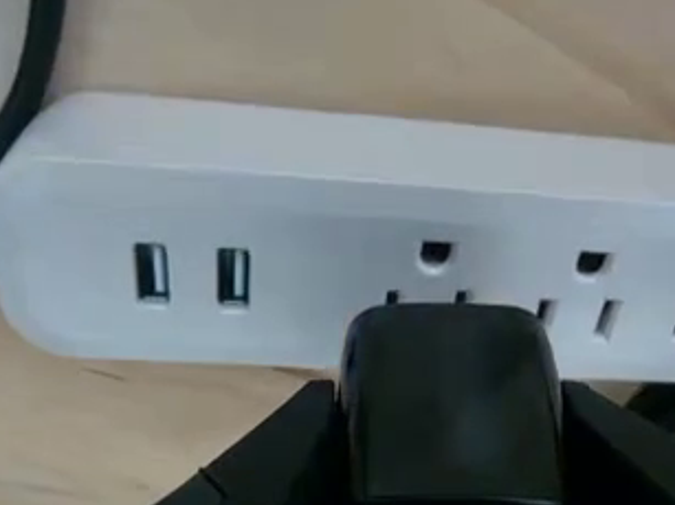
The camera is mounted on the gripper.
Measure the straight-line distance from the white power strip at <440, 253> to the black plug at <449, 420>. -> It's about 4.6 centimeters.
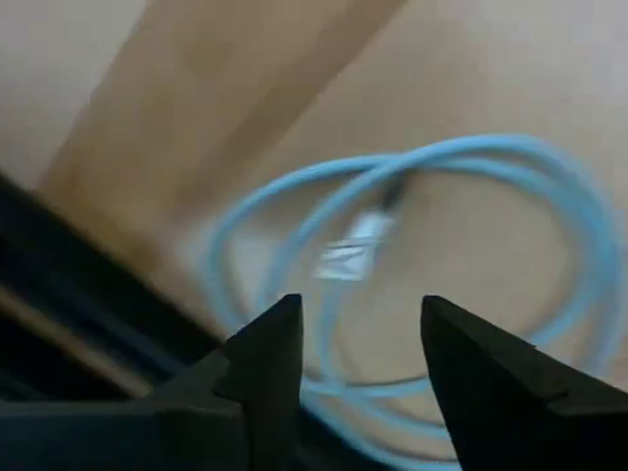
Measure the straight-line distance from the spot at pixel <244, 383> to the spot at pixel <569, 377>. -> It's about 4.9 centimeters.
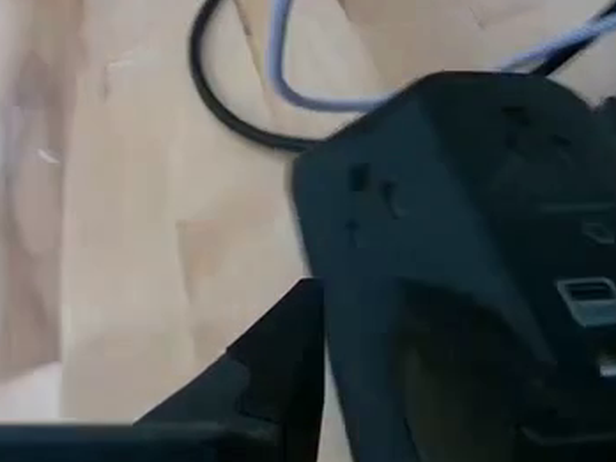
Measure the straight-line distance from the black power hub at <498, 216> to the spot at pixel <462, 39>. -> It's about 14.8 centimeters.
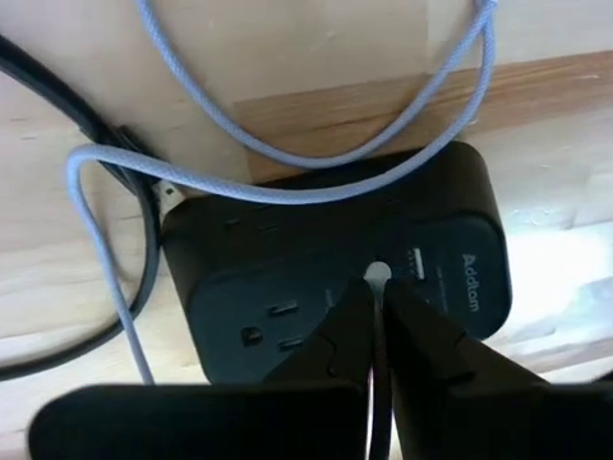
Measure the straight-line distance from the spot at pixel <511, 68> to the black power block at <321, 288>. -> It's about 11.3 centimeters.
